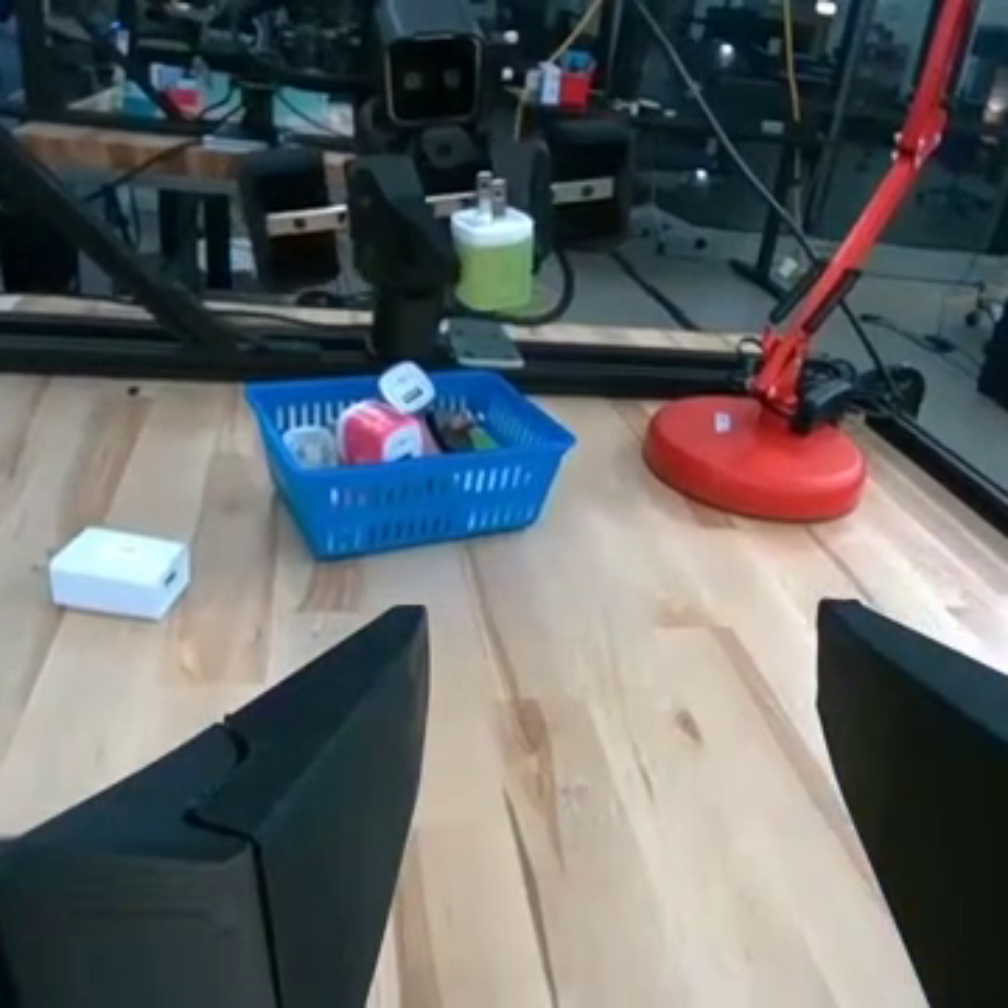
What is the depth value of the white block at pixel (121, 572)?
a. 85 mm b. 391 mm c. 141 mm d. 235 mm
b
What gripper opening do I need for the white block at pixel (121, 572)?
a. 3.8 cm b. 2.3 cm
a
